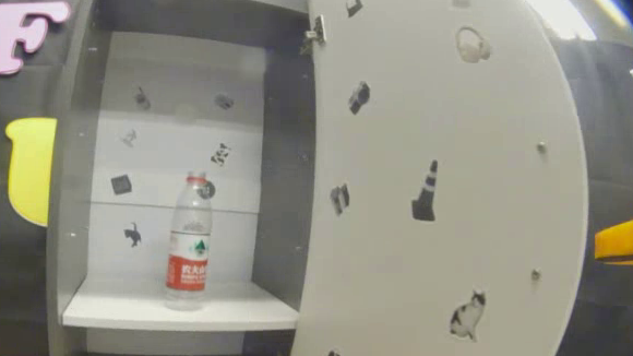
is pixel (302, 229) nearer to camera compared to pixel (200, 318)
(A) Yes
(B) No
(B)
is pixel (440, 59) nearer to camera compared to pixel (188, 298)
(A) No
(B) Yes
(B)
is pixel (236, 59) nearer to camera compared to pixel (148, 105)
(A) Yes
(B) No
(B)
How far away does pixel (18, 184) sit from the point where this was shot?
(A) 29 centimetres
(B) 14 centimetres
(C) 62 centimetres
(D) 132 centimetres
(C)
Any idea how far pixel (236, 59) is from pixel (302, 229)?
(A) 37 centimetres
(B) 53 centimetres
(B)
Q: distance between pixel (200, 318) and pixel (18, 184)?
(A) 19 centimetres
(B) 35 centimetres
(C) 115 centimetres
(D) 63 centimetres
(D)
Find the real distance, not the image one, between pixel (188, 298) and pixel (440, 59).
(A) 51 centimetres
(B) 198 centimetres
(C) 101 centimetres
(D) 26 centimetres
(A)
